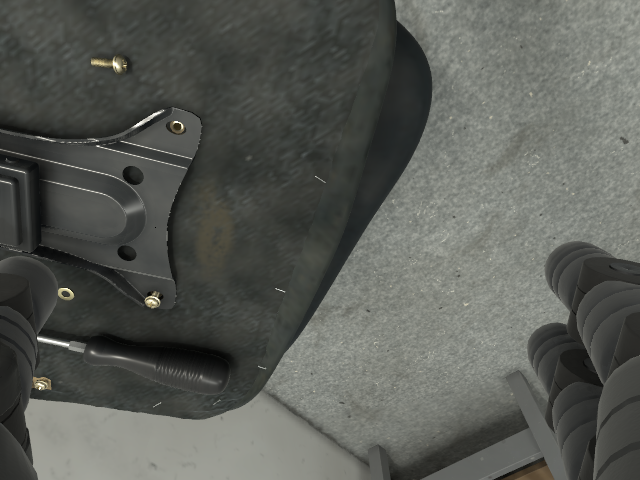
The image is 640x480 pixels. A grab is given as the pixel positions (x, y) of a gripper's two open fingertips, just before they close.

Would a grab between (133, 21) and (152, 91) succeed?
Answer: No

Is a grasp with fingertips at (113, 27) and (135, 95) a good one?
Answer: Yes

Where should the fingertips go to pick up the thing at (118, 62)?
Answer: [[101, 35], [133, 85]]

